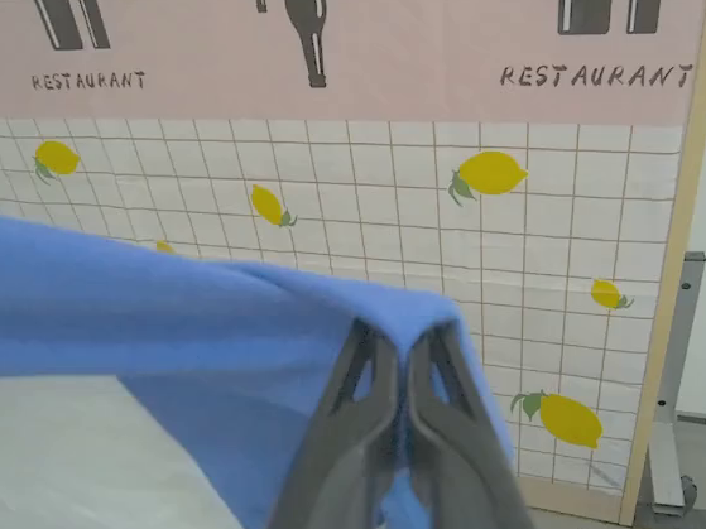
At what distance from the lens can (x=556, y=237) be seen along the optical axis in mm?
684

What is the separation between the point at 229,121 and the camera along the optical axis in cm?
75.2

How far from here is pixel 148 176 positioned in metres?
0.842

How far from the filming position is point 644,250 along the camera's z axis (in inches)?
25.83

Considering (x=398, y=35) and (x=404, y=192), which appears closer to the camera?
(x=398, y=35)

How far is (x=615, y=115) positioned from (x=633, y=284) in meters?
0.195

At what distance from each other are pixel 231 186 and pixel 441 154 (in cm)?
27.9

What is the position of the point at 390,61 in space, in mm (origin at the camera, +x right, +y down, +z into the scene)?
(40, -211, 645)

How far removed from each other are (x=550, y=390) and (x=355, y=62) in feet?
1.554

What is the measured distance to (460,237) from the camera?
727mm

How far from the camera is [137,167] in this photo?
2.754 feet

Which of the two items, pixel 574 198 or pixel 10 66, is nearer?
pixel 574 198

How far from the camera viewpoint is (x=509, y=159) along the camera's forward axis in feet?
2.152

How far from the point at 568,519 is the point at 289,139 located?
682 millimetres

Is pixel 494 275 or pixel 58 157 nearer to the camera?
pixel 494 275

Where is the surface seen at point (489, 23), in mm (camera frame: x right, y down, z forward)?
(131, -232, 593)

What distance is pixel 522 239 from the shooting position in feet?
2.293

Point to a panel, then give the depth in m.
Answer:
(327, 1), 0.636 m
